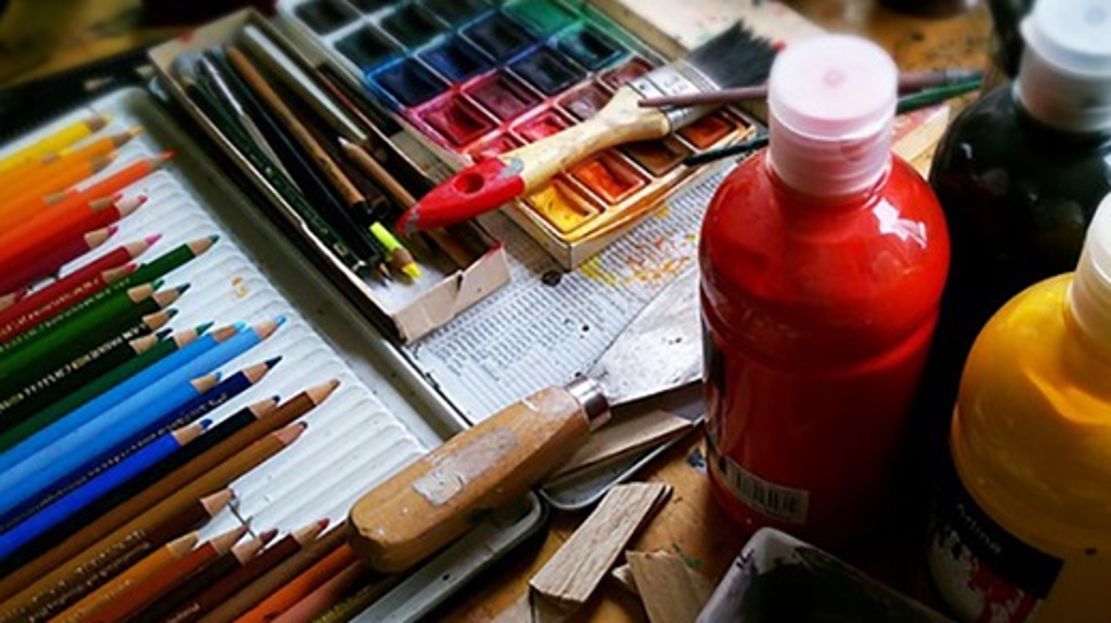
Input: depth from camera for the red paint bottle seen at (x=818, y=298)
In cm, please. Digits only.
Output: 54.0
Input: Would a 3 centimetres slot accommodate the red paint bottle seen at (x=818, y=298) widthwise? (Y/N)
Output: N
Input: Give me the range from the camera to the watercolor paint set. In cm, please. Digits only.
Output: 74.9
